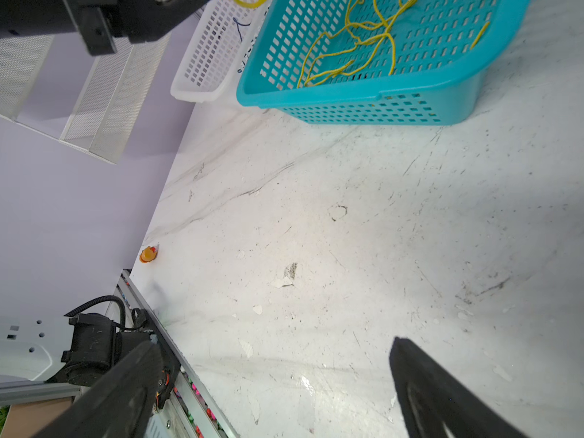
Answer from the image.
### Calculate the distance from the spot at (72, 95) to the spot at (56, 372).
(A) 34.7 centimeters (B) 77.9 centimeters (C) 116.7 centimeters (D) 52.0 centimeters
D

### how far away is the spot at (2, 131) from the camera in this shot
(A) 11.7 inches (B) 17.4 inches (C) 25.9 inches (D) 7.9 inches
B

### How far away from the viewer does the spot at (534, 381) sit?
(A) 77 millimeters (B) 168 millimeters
B

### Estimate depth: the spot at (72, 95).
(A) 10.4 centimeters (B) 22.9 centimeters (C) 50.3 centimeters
C

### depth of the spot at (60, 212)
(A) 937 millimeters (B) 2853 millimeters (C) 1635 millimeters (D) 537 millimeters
D

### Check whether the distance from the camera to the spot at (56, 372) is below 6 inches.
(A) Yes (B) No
B

